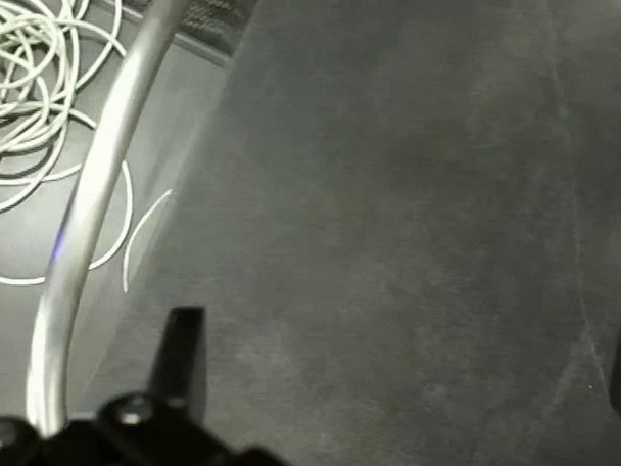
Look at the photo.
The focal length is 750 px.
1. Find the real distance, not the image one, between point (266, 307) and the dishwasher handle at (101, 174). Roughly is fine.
Approximately 151 millimetres
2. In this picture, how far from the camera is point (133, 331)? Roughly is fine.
Approximately 373 millimetres
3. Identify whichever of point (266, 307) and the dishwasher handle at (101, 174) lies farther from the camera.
The dishwasher handle at (101, 174)
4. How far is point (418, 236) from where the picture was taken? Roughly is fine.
Approximately 431 millimetres
